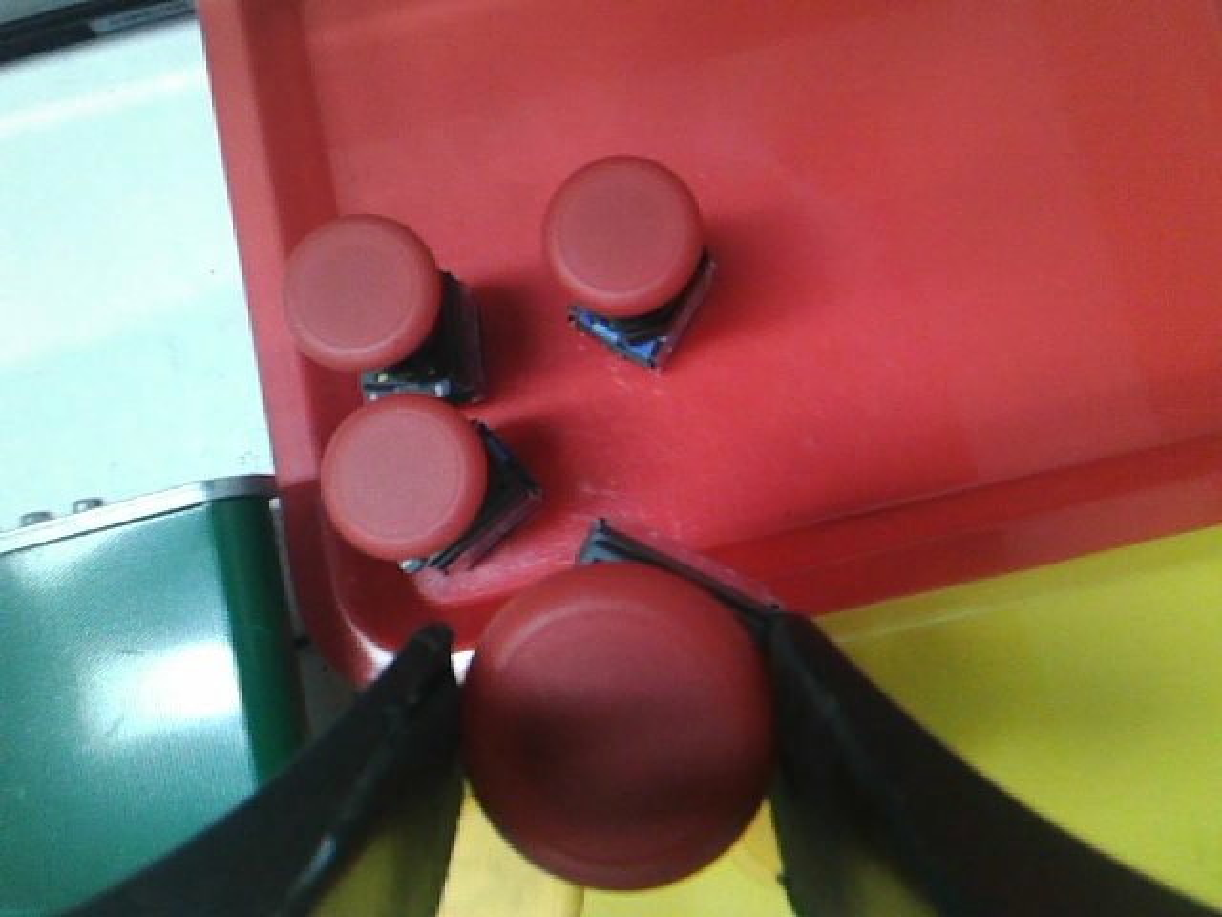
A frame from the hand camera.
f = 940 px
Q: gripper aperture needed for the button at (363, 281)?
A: Just about 3.7 cm.
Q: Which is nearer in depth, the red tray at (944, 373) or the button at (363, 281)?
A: Pretty sure it's the button.
